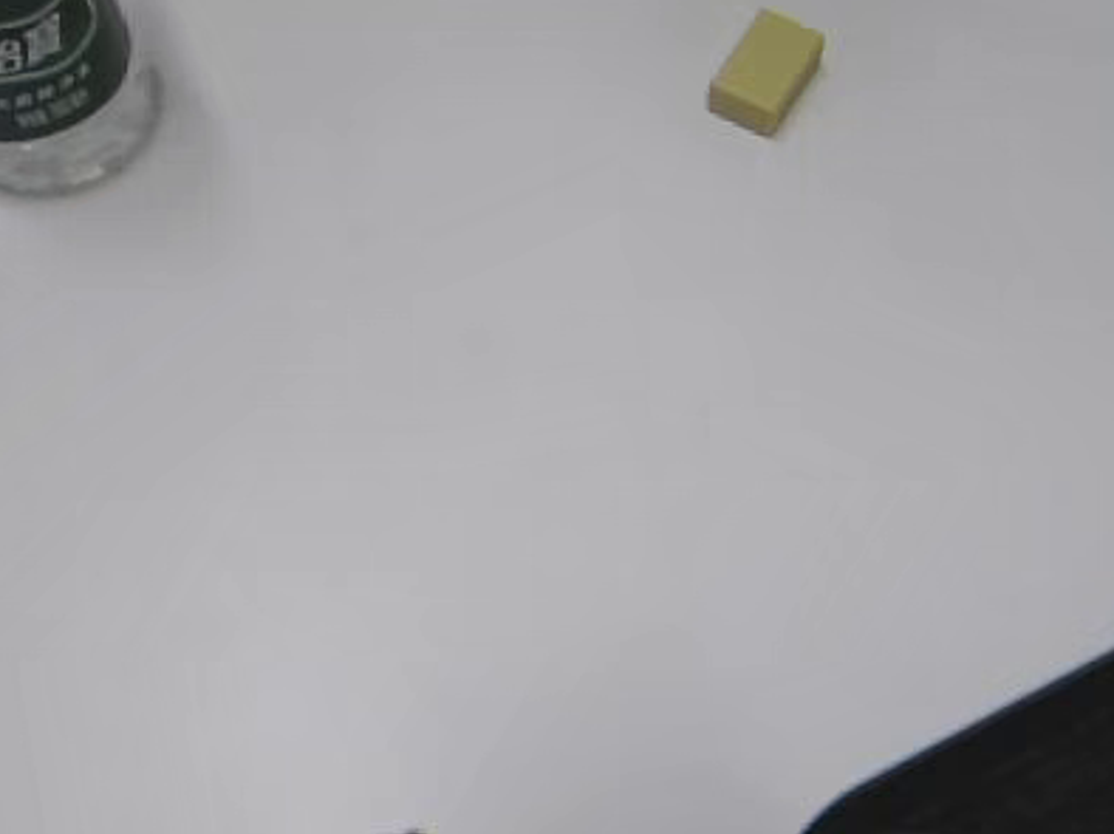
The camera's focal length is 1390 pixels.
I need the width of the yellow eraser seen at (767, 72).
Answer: 2.3 centimeters or so.
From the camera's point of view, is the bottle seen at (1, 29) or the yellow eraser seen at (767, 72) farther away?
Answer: The yellow eraser is further.
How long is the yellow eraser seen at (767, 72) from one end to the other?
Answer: Looks like 3.2 centimeters.
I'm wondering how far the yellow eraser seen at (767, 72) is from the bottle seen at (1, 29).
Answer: approx 19.3 centimeters
